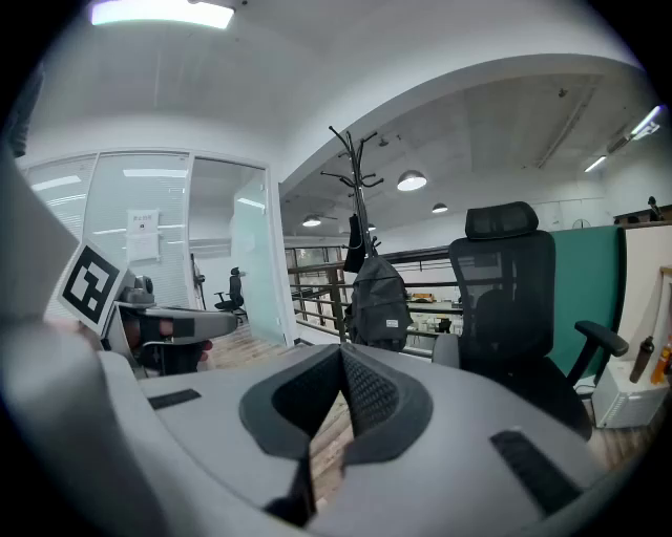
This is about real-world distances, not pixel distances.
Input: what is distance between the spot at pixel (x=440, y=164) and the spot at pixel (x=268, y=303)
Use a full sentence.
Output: A straight line from the spot at pixel (x=440, y=164) to the spot at pixel (x=268, y=303) would be 15.6 feet long.
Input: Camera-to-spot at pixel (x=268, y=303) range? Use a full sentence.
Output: The camera is separated from the spot at pixel (x=268, y=303) by 6.2 feet.
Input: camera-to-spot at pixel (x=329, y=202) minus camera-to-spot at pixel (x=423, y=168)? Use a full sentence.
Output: The spot at pixel (x=329, y=202) is more remote from the camera than the spot at pixel (x=423, y=168) by 5.2 feet.
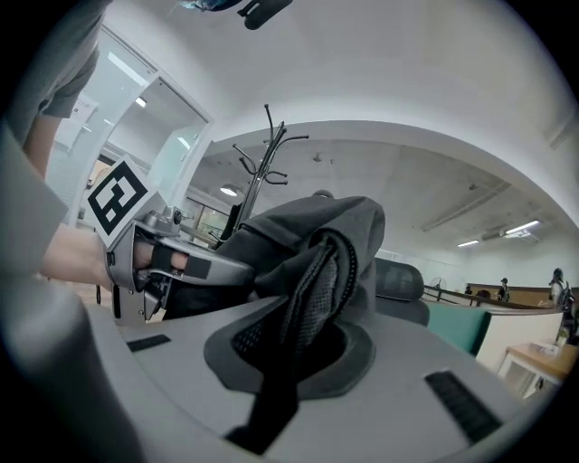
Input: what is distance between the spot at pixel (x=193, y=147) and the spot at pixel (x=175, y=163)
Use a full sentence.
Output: A straight line from the spot at pixel (x=193, y=147) to the spot at pixel (x=175, y=163) would be 1.0 feet long.
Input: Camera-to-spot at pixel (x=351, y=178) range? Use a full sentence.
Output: The camera is separated from the spot at pixel (x=351, y=178) by 11.0 feet.
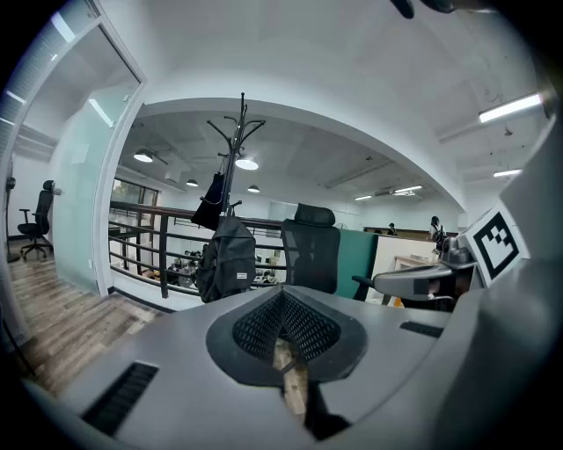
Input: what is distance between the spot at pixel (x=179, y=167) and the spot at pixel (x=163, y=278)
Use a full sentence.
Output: A straight line from the spot at pixel (x=179, y=167) to the spot at pixel (x=163, y=278) would be 14.0 feet long.
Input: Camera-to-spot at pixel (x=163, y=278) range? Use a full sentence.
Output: The camera is separated from the spot at pixel (x=163, y=278) by 3.1 feet.
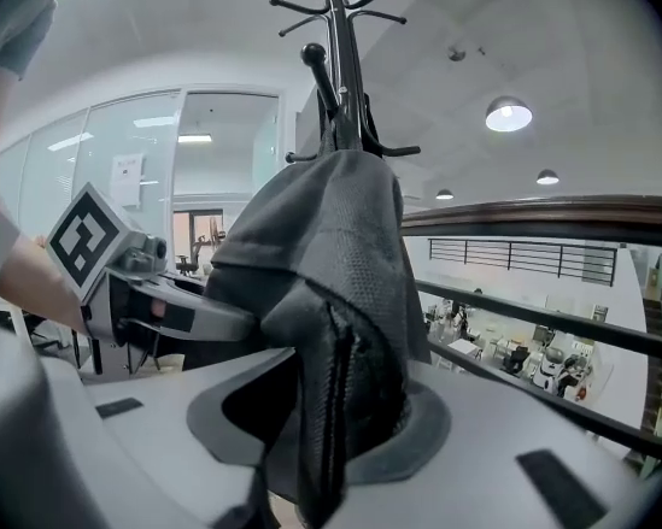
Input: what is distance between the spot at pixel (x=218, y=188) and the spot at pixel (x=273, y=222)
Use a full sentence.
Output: A straight line from the spot at pixel (x=218, y=188) to the spot at pixel (x=273, y=222) would be 14.2 feet long.
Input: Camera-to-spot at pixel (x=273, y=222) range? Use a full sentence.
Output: The camera is separated from the spot at pixel (x=273, y=222) by 0.4 feet.
